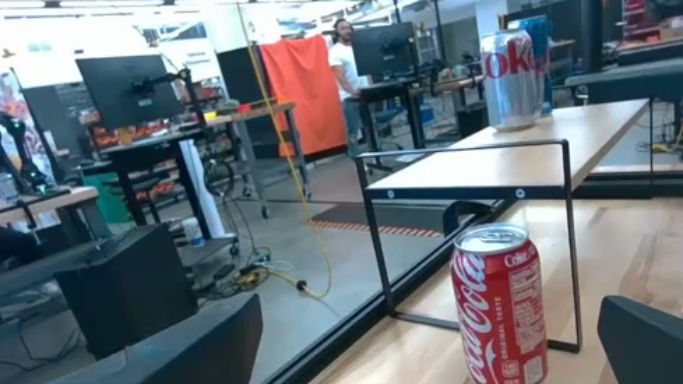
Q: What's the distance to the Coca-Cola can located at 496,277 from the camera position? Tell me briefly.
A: Its depth is about 30.9 centimetres.
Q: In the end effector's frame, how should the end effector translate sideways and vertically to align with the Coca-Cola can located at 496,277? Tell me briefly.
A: Shift 6.1 centimetres right and 7.7 centimetres down.
